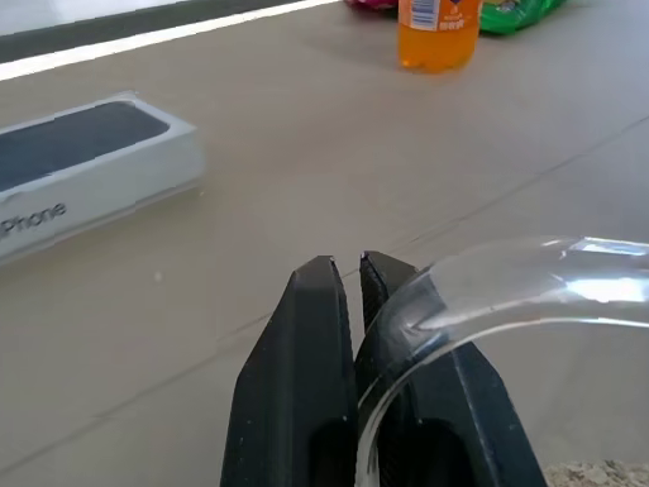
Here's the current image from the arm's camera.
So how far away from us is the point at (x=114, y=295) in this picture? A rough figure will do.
0.21 m
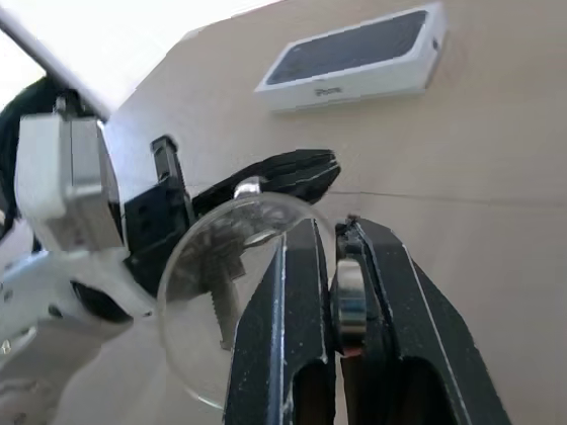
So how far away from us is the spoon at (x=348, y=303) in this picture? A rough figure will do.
0.06 m
